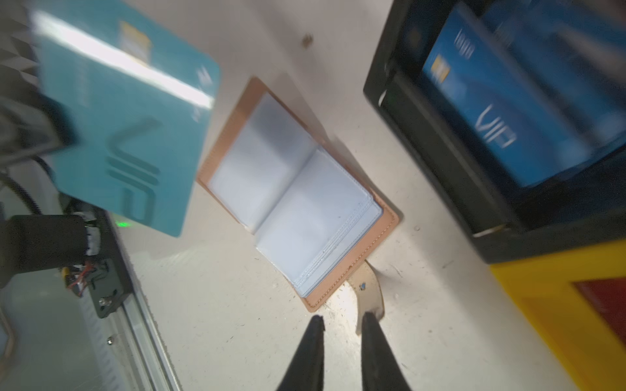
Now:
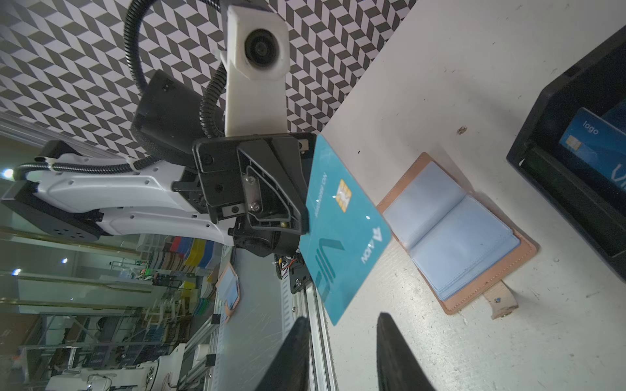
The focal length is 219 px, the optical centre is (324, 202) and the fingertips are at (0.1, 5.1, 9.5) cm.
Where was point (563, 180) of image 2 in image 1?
[427, 126]
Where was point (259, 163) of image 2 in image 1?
out of view
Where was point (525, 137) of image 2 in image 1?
[385, 56]
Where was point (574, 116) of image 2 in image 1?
[446, 21]
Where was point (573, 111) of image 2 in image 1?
[446, 10]
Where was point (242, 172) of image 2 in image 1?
out of view
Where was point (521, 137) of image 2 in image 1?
[380, 57]
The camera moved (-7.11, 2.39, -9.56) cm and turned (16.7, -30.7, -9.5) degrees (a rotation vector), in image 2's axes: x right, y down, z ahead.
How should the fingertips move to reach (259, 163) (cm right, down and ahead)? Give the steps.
Match in image 1: out of view, so can't triangulate
Depth ≈ 14.9 cm
Right of the camera ≈ -4.5 cm
Down from the camera ≈ -2.5 cm
Offset = (right, down, depth) - fingertips = (-4.5, -2.5, 14.9) - (0.1, 5.1, 9.5) = (-4.6, -7.6, 5.4) cm
Is that point where the fingertips would close? no
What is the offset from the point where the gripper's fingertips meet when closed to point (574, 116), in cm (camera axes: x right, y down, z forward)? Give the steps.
Match in image 1: (446, 21)
Lens distortion: small
Corrected for the turn = (446, 21) rotated by (-16.7, 30.7, 9.5) degrees = (672, 73)
Disparity in x = 672 - 574 = 98 px
Pixels from centre = 672 - 324 = 348 px
Depth = (focal length × move right - pixels from centre × move ahead) / disparity = (219 × (-7.11) - 348 × (-9.56)) / 98 = (-1557.09 - (-3326.88)) / 98 = 1769.79 / 98 = 18.1 cm
Right of the camera ≈ 20.7 cm
Down from the camera ≈ -6.7 cm
Offset = (right, down, depth) - fingertips = (20.7, -6.7, 18.1) - (0.1, 5.1, 9.5) = (20.6, -11.8, 8.6) cm
Is that point where the fingertips would close? no
